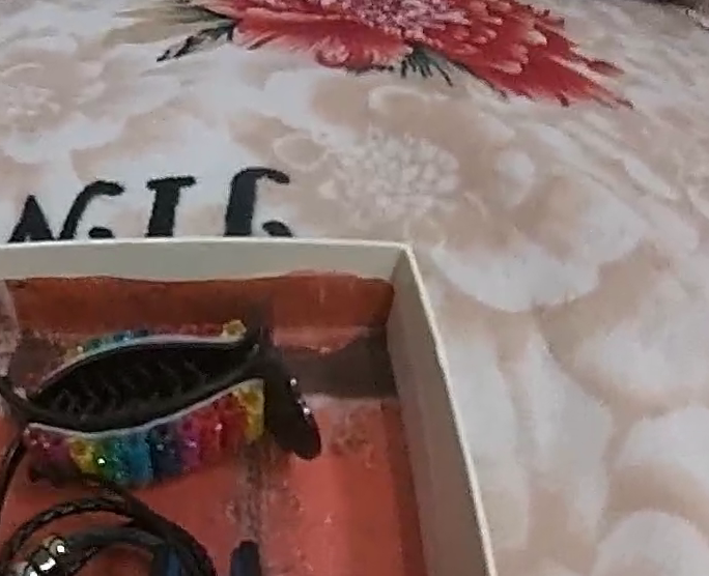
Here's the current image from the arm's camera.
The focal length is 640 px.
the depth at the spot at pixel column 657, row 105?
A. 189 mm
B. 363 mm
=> B
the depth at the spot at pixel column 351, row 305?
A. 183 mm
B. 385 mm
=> A
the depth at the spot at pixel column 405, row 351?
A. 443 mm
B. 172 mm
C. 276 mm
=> B
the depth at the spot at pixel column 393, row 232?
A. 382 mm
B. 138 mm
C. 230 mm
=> C
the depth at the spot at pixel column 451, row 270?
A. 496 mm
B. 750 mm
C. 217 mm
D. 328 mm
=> C
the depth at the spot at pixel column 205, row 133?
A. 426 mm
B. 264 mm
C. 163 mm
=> B
